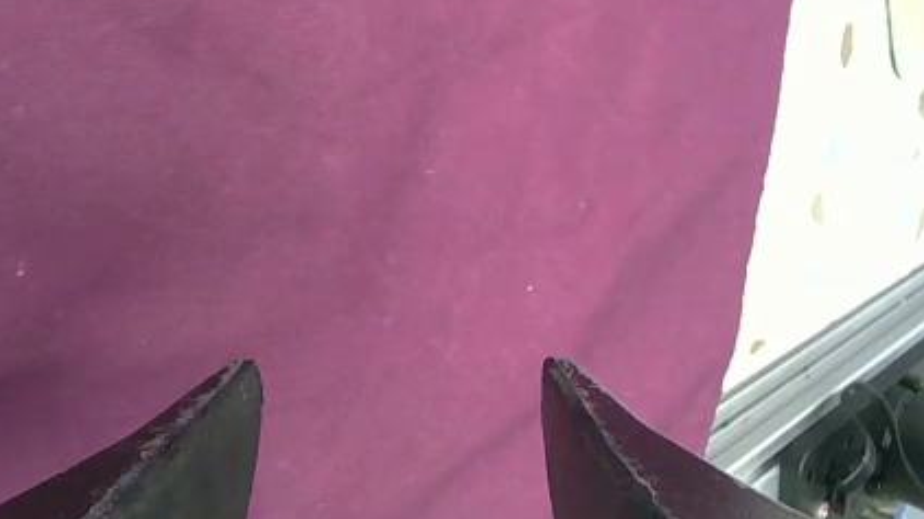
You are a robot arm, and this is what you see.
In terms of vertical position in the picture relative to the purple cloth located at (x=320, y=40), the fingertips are further down.
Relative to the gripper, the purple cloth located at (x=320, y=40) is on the left.
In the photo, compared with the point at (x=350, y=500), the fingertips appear higher.
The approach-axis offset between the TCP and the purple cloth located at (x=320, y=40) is 3.1 in.
